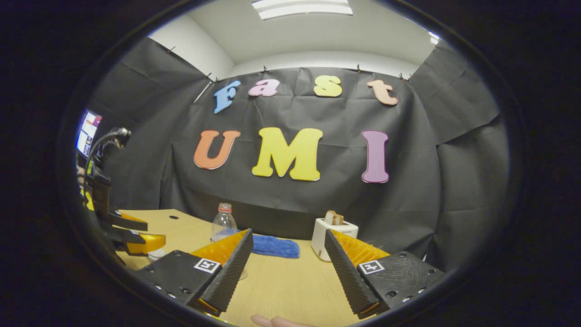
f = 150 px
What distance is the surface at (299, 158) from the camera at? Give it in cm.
75.6 cm
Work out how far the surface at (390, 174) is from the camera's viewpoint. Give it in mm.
642 mm
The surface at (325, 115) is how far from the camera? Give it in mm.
821 mm
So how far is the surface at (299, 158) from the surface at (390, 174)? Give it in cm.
49.7 cm
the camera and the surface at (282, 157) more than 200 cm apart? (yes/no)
No
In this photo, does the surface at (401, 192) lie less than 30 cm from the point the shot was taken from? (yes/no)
No
